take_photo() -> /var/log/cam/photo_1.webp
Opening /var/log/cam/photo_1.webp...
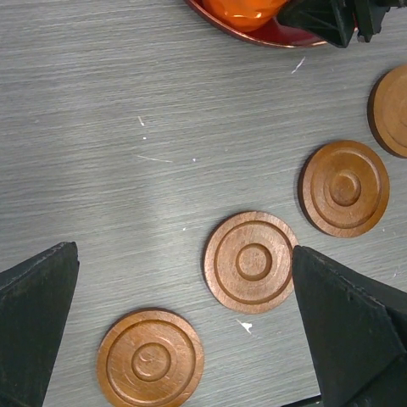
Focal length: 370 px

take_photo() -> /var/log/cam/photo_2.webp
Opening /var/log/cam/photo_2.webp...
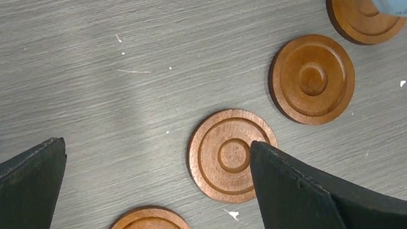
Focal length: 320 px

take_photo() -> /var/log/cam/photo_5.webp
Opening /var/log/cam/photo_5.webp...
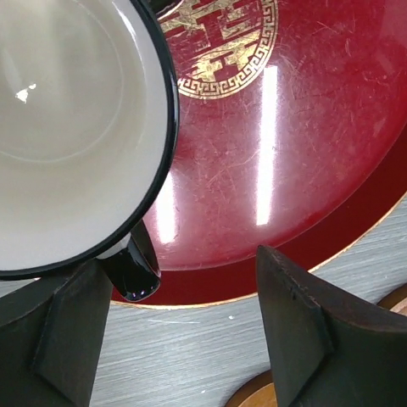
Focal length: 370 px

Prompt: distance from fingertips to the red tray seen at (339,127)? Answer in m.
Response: 0.132 m

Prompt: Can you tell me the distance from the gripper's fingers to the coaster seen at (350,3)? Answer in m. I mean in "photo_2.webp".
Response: 0.363 m

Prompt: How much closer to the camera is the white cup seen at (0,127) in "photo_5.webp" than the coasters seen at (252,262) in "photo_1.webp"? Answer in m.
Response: 0.249 m

